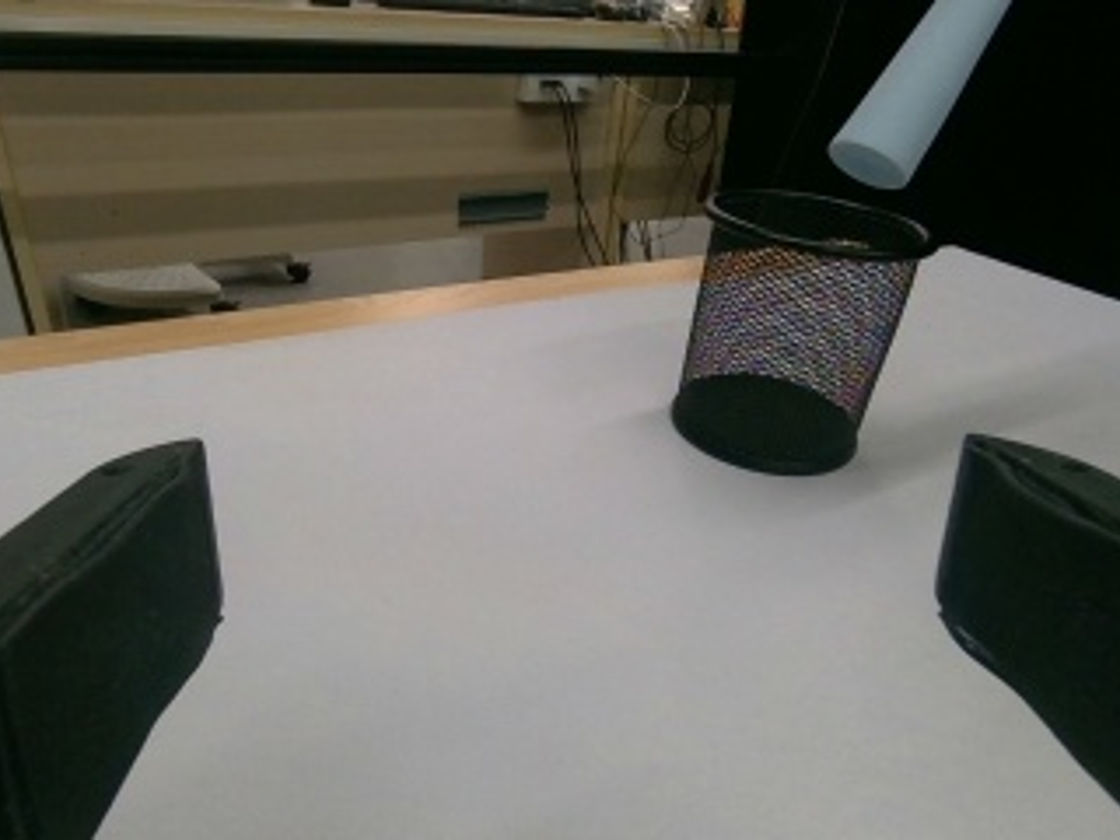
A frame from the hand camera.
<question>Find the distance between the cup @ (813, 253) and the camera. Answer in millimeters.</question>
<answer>273 mm</answer>
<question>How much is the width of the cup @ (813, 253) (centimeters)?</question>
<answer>7.6 cm</answer>
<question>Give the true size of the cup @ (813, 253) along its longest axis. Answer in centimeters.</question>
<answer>12.1 cm</answer>
